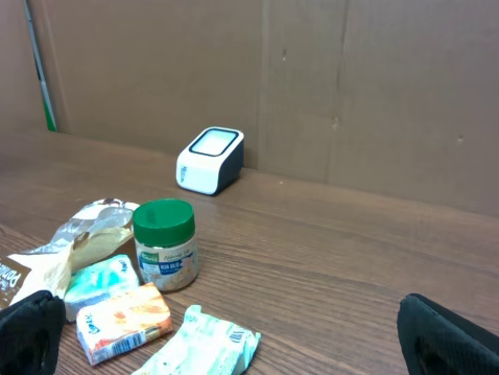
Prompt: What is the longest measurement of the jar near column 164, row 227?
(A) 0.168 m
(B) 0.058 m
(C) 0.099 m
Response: C

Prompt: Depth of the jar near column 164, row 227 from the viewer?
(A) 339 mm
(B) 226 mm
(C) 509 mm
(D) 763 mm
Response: A

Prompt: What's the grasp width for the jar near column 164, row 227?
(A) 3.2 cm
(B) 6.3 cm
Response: B

